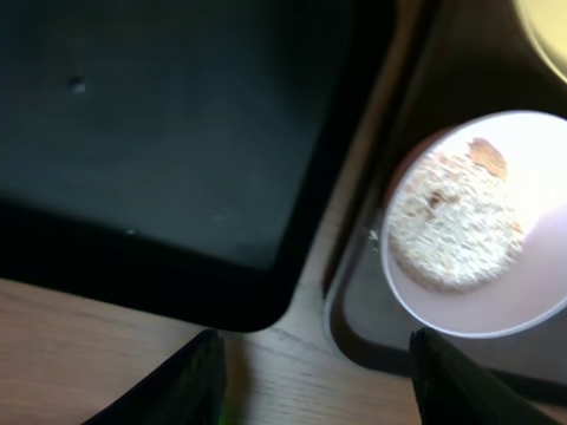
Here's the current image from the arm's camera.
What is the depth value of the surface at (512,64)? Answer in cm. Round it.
20 centimeters
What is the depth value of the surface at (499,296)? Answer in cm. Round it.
22 centimeters
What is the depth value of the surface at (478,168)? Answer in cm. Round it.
21 centimeters
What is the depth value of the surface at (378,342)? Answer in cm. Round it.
26 centimeters
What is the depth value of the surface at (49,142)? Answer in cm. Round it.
21 centimeters
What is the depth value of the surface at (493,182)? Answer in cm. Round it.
21 centimeters
